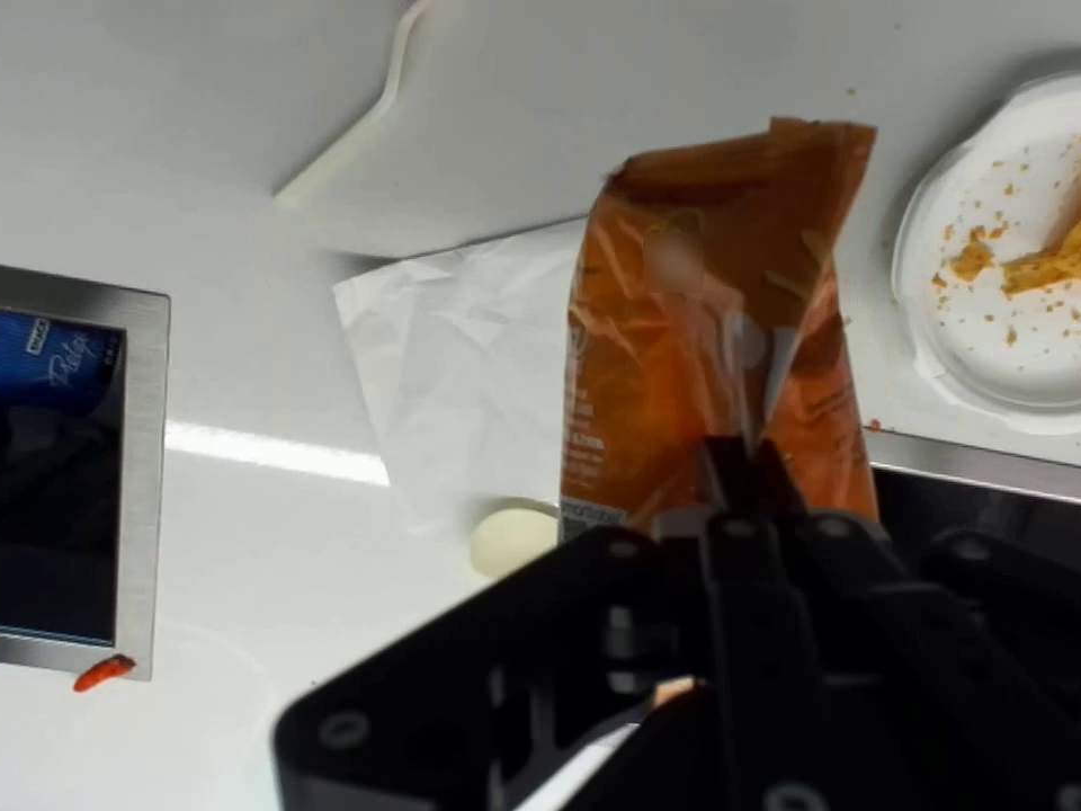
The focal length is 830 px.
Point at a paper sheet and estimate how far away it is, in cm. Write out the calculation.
Pixel: (461, 361)
Edges: (457, 249), (521, 497)
Size in the image = √((521 − 457)² + (497 − 249)²) = 256 px
True size ≈ 11.4 cm
Depth = focal length × true size / size in the image = 830 × 11.4 / 256 = 37.0 cm
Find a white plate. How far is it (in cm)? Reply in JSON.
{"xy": [1042, 372], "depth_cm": 37.0}
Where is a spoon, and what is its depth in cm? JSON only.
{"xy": [512, 542], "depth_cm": 37.9}
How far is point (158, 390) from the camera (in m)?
0.358
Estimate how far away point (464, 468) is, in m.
0.372
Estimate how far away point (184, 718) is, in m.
0.409
